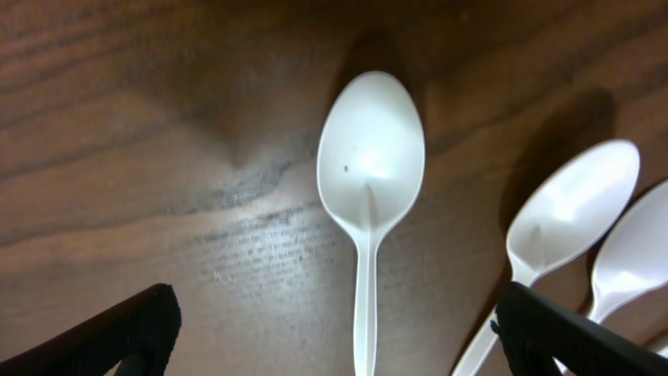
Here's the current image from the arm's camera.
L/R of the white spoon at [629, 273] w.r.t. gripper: right
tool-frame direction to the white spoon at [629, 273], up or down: down
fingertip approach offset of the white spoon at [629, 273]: 2.1 in
